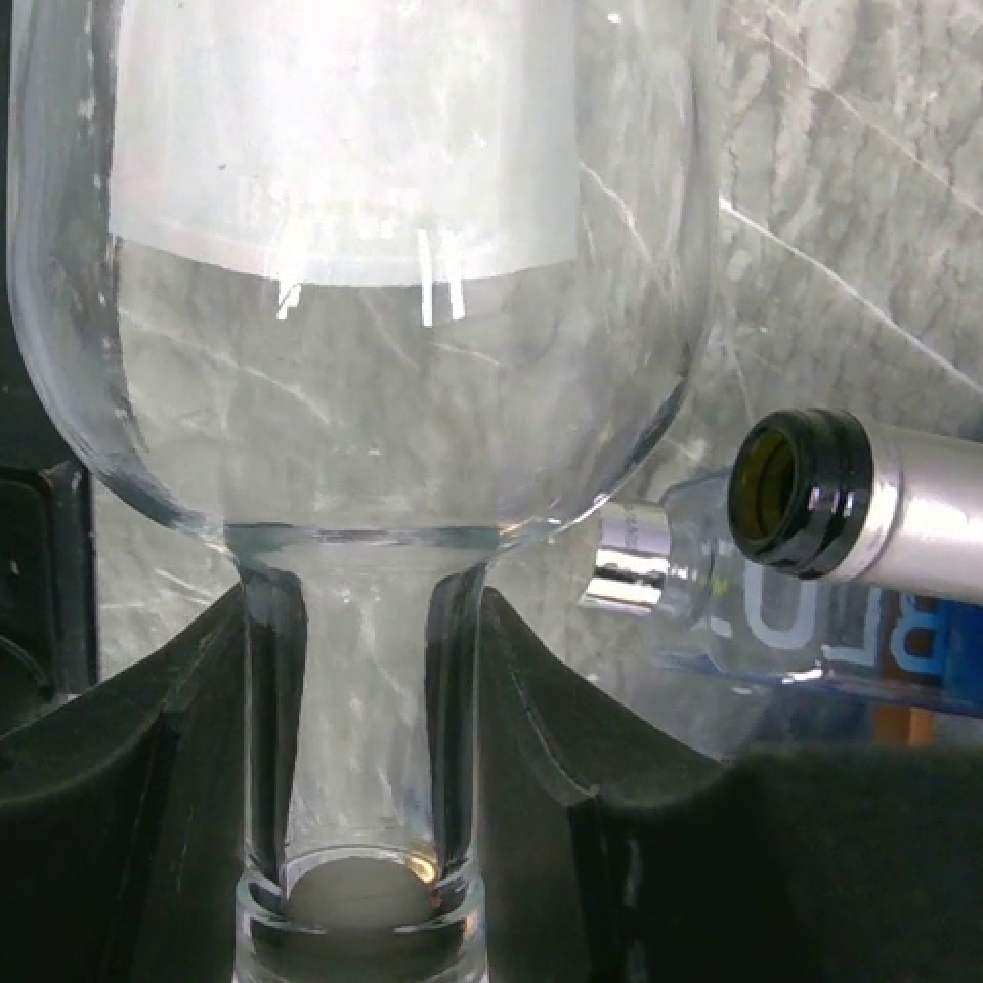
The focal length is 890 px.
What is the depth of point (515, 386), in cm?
9.4
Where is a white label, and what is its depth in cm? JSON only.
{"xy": [345, 132], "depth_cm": 8.5}
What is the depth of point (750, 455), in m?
0.156
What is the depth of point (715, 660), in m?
0.248
